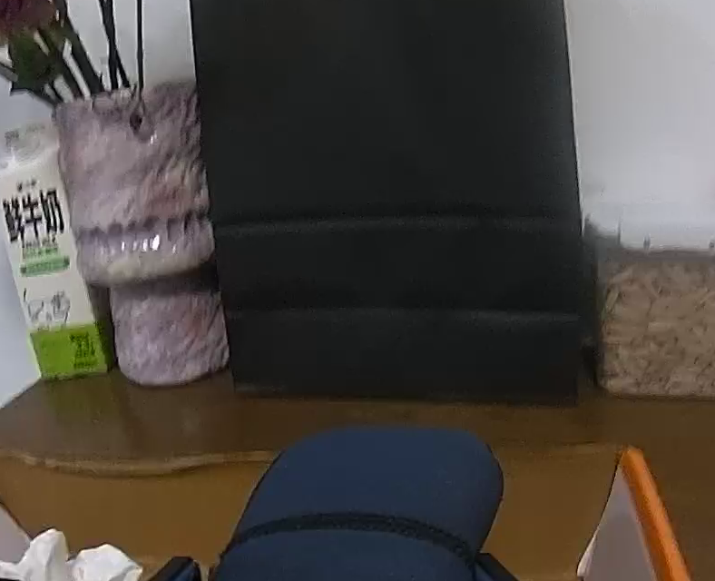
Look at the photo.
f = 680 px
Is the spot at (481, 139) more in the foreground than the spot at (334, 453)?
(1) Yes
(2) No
(2)
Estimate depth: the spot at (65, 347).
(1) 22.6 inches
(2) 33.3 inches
(1)
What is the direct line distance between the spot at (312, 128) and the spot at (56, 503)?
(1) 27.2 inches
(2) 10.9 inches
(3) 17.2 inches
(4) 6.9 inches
(2)
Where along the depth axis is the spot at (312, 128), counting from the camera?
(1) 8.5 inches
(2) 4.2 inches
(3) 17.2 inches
(3)
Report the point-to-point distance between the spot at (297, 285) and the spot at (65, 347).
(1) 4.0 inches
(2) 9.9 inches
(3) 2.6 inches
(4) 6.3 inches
(2)
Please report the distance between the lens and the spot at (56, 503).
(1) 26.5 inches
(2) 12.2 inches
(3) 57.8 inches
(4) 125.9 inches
(2)
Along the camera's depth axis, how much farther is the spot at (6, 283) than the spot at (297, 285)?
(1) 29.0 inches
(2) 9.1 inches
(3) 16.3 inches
(2)
